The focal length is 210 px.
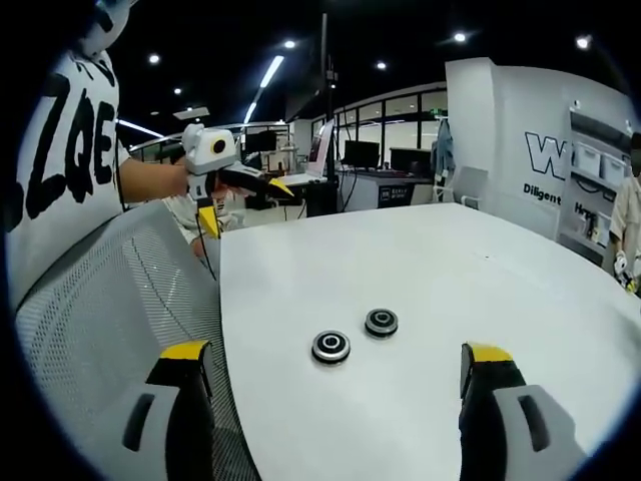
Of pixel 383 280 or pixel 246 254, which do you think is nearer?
pixel 383 280

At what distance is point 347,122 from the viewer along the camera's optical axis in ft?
14.517

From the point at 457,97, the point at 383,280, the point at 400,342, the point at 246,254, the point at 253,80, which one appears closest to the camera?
the point at 400,342

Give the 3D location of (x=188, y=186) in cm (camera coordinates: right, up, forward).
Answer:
(-23.8, 10.2, 29.3)

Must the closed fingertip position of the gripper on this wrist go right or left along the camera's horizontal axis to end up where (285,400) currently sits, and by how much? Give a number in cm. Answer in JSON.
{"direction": "left", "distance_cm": 4.7}

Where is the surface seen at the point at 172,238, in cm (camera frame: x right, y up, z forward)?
(-24.8, 1.3, 27.1)

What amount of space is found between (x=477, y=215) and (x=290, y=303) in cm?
97.9

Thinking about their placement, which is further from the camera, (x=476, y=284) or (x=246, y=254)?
(x=246, y=254)

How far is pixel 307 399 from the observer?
171mm

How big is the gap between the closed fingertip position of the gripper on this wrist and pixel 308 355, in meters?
0.122

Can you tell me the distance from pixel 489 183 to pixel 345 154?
187.1 centimetres

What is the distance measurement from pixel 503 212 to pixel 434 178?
1.526 meters

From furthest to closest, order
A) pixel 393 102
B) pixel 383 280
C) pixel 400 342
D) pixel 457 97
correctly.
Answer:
pixel 393 102, pixel 457 97, pixel 383 280, pixel 400 342

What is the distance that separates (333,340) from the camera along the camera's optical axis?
0.739 feet

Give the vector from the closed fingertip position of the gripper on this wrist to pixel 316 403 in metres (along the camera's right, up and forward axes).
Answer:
(-0.016, -0.090, 0.041)

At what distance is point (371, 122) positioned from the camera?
405.6 cm

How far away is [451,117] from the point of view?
6.702 ft

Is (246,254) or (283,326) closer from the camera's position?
(283,326)

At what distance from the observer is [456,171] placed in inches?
86.44

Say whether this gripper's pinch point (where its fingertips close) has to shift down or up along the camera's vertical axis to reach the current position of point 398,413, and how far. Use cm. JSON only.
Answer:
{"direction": "down", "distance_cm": 9.7}

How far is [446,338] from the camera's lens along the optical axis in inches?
9.25

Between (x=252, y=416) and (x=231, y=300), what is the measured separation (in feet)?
0.669

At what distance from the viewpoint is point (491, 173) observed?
182.1 cm

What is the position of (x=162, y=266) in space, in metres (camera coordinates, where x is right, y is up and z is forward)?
(-0.224, -0.025, 0.222)

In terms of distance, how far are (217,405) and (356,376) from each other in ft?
0.502

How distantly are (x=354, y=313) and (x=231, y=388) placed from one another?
19.3 cm

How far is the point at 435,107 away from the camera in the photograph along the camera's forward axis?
2.729m
